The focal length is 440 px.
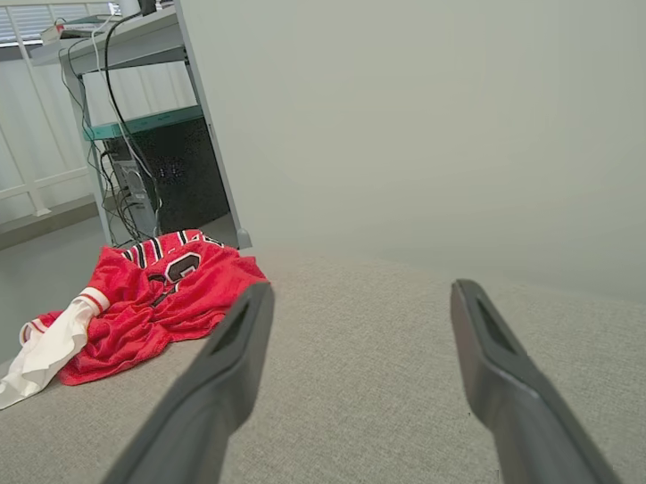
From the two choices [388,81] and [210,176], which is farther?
[210,176]

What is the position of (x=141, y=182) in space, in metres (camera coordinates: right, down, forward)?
(-0.640, -0.212, 1.589)

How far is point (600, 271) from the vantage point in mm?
606

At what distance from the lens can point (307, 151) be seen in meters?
0.87

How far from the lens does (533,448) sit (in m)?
0.07

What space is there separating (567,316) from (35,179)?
7.789 feet

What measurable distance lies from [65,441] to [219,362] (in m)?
0.32

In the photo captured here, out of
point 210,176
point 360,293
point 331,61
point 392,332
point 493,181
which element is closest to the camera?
point 392,332

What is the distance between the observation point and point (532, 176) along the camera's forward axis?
615 mm

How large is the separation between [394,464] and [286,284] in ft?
0.89

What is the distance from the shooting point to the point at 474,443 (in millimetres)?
249

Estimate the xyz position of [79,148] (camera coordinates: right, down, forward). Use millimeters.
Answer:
(-1187, -459, 2197)

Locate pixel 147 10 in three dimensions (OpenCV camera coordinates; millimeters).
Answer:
(-449, -593, 1118)

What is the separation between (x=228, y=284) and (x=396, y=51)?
0.46 meters

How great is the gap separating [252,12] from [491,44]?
1.521 feet

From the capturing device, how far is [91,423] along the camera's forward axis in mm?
340

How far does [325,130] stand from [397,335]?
0.55m

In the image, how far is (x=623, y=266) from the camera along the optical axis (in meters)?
0.58

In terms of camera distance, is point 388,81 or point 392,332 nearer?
point 392,332

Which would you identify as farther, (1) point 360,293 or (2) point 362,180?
(2) point 362,180

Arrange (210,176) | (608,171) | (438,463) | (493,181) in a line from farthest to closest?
(210,176) > (493,181) > (608,171) > (438,463)

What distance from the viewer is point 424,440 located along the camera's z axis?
25.9 cm

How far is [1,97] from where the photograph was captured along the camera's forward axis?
194.5 cm
